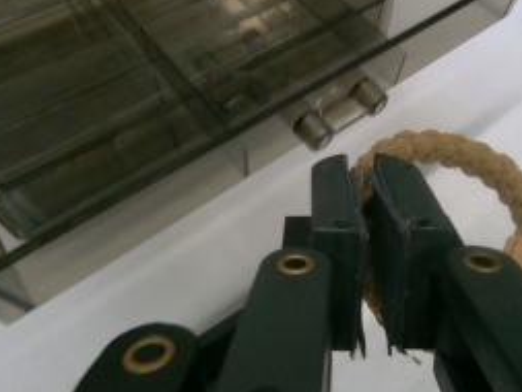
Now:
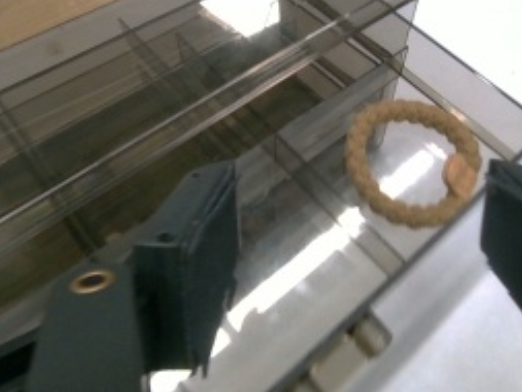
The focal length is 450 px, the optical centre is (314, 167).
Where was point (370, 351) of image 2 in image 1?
[367, 104]
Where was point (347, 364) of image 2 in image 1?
[349, 111]
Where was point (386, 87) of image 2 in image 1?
out of view
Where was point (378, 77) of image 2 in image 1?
out of view
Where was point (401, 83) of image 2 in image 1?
out of view
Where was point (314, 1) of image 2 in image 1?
out of view
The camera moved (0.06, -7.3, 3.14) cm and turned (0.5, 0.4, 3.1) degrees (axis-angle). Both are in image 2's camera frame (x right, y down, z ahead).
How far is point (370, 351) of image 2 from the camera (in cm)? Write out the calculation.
Same point in image 1: (367, 104)
Lens distortion: small
With the camera's turn undone = (367, 104) rotated by (-0.5, -0.4, -3.1) degrees = (360, 105)
Disparity in y = 105 - 351 = -246 px
Pixels from centre = 105 - 167 = -62 px
Depth = (focal length * move down - pixels from centre * move ahead) / disparity = (450 * (-7.3) - (-62) * 3.14) / (-246) = (-3285 - (-194.68)) / (-246) = -3090.32 / (-246) = 12.6 cm
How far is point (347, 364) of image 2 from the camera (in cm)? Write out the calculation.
Same point in image 1: (349, 111)
Lens distortion: small
With the camera's turn undone = (349, 111) rotated by (-0.5, -0.4, -3.1) degrees = (343, 113)
Disparity in y = 113 - 364 = -251 px
Pixels from centre = 113 - 167 = -54 px
Depth = (focal length * move down - pixels from centre * move ahead) / disparity = (450 * (-7.3) - (-54) * 3.14) / (-251) = (-3285 - (-169.56)) / (-251) = -3115.44 / (-251) = 12.4 cm
